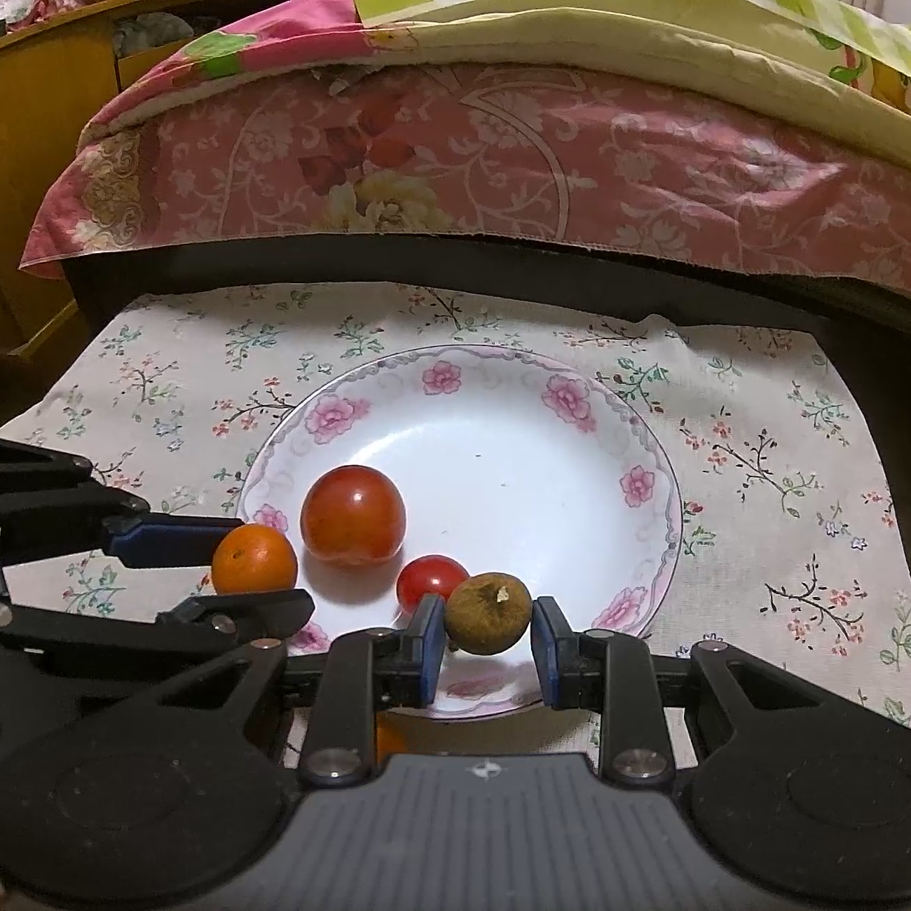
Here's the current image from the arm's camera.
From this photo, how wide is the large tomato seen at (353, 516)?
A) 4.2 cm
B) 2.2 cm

A

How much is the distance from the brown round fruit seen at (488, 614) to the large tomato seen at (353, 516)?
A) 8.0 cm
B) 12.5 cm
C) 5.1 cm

A

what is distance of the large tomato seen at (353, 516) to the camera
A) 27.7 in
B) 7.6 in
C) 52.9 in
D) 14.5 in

B

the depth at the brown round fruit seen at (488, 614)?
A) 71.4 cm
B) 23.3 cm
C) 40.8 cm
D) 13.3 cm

D

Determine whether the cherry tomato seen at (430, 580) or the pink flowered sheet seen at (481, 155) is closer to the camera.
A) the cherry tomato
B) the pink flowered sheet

A

